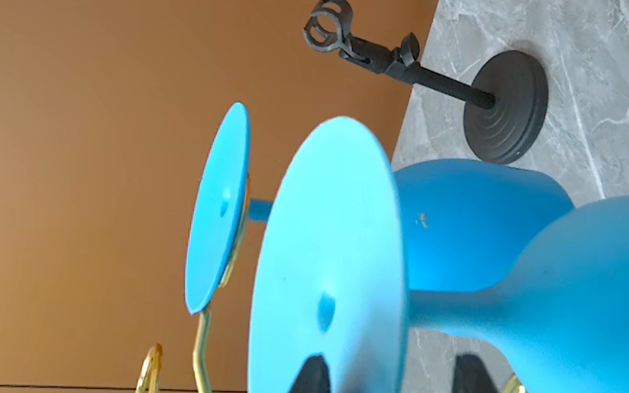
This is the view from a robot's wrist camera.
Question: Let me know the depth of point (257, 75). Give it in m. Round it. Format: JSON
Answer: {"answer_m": 0.70}

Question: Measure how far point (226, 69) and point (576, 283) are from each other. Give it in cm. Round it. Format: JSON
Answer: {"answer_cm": 61}

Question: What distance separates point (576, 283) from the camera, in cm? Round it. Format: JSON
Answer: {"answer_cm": 14}

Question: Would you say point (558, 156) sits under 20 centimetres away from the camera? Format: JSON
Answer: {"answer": false}

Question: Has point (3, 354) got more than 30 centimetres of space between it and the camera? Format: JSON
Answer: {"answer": true}

